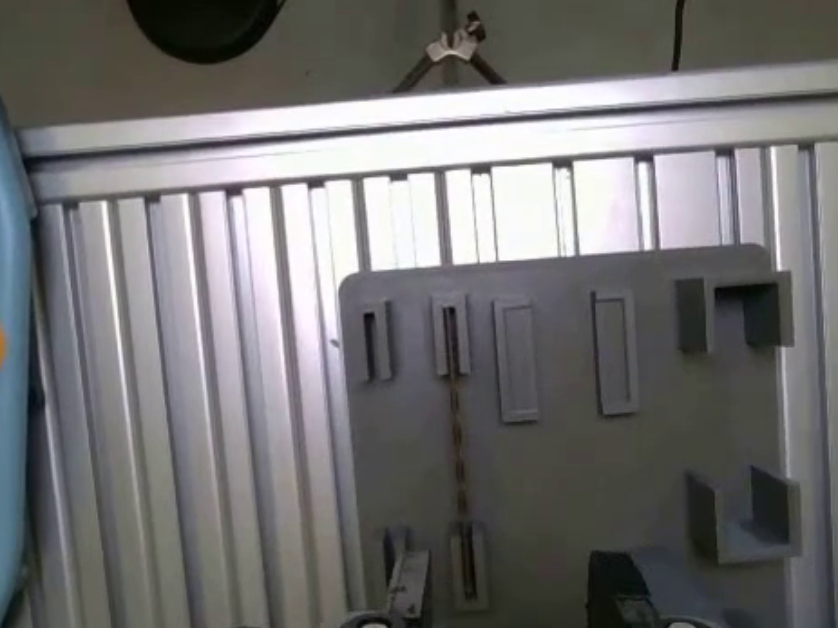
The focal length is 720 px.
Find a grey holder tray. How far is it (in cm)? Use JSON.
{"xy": [618, 373], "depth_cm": 33.6}
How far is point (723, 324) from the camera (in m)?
0.341
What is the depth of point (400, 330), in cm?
33.7
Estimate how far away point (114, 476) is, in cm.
35.0
